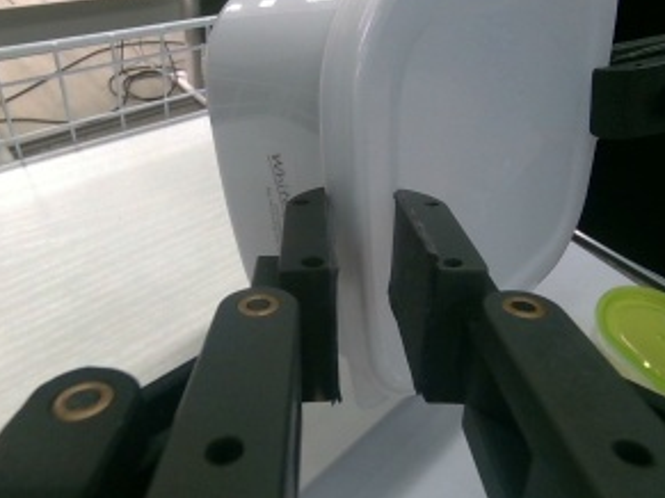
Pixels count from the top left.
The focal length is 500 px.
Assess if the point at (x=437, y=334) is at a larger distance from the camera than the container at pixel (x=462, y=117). no
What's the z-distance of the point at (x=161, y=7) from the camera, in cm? 159.1cm
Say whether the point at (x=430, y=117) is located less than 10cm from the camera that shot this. no
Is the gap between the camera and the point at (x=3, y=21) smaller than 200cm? yes
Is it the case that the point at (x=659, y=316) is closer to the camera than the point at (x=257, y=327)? no
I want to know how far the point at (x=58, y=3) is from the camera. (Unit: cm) 139.2cm
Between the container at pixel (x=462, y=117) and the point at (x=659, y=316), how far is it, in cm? 36.9cm
